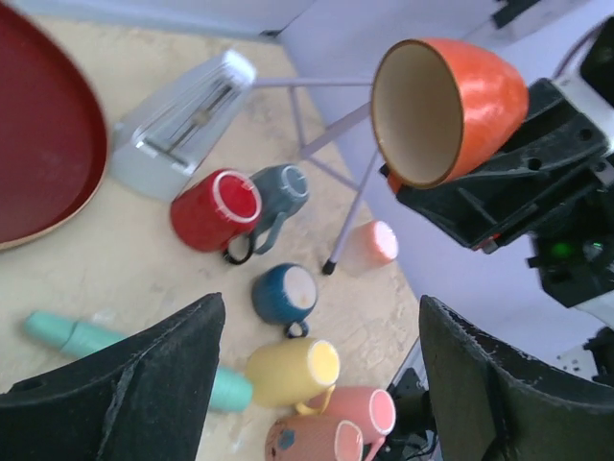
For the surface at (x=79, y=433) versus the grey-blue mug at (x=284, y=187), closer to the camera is the surface at (x=79, y=433).
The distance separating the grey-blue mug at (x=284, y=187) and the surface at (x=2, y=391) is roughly 35 cm.
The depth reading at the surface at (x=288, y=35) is 95 cm.
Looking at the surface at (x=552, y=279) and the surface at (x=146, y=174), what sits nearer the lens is the surface at (x=552, y=279).
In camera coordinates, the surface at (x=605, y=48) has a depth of 22 cm.
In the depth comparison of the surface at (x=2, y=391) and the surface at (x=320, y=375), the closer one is the surface at (x=2, y=391).
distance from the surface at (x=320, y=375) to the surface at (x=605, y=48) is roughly 41 cm
